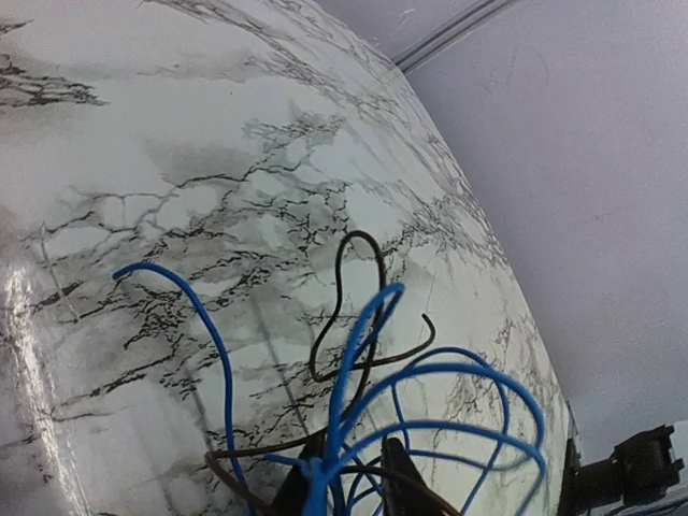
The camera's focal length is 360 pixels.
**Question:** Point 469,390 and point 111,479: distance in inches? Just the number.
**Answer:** 8.7

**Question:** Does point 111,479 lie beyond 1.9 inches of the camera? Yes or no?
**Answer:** Yes.

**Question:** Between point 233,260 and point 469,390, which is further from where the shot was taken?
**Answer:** point 469,390

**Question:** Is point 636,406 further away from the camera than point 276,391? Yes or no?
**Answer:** Yes.

